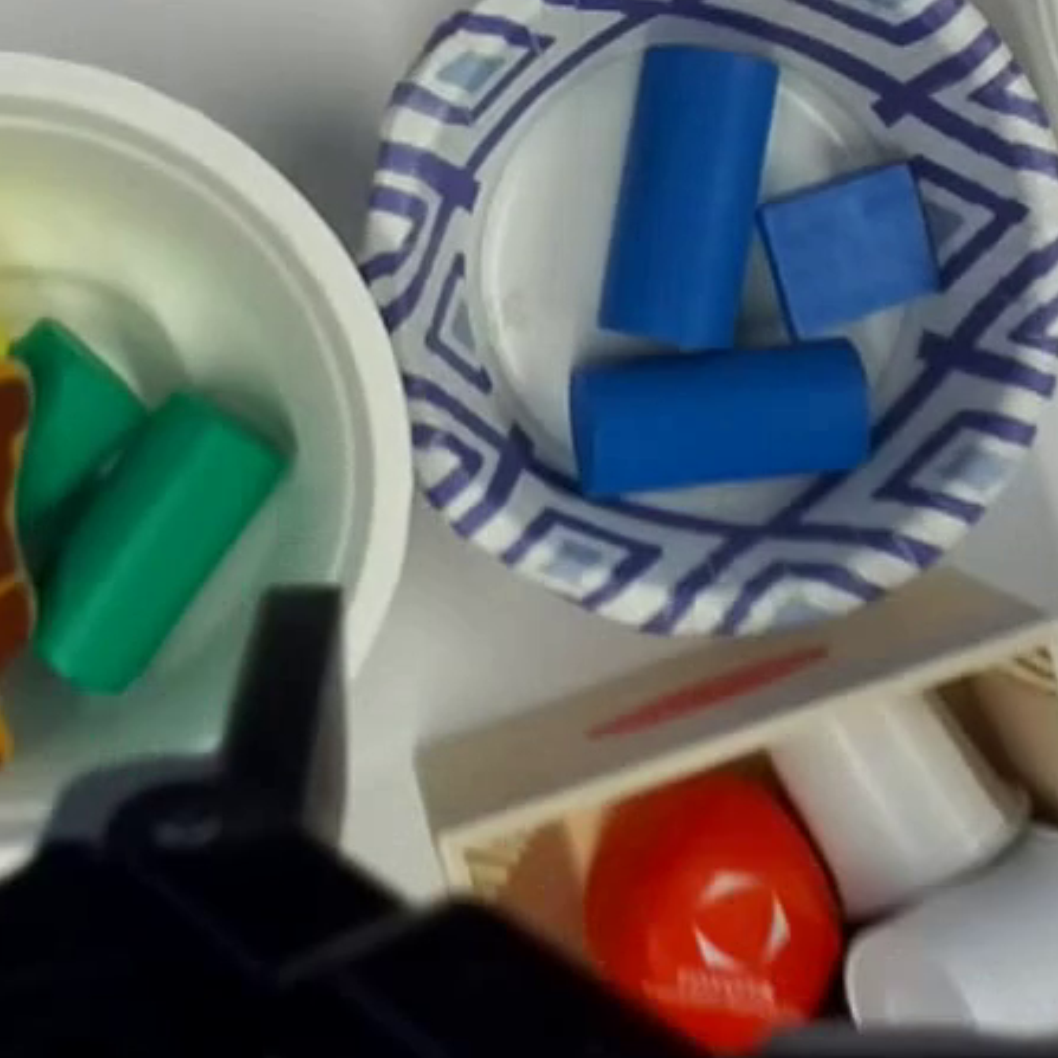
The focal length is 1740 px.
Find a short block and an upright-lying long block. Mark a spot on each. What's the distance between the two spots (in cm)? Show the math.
Short block: pixel (848, 249), depth ≈ 38.9 cm
Upright-lying long block: pixel (689, 192), depth ≈ 37.3 cm
Offset across the image ≈ 3.9 cm
Depth offset = 38.9 - 37.3 = 1.6 cm
Total distance = sqrt(offset across the image^2 + depth offset^2) = sqrt(3.9^2 + 1.6^2) = 4.2 cm
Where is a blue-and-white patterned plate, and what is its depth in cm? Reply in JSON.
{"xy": [1011, 332], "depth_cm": 38.2}
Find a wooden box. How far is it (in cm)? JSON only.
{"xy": [753, 697], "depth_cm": 36.7}
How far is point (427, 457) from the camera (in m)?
0.36
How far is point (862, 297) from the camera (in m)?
0.39
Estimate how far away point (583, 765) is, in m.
0.36
